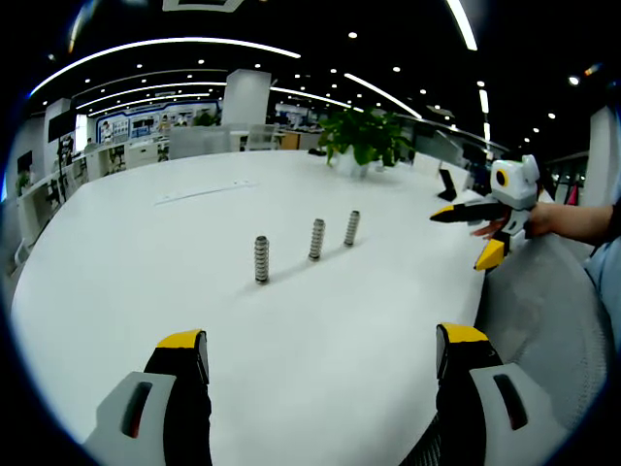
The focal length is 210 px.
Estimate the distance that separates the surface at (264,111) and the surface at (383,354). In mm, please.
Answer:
My estimate is 5906mm.
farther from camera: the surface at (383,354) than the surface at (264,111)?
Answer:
no
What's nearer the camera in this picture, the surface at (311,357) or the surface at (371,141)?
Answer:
The surface at (311,357) is nearer the lens.
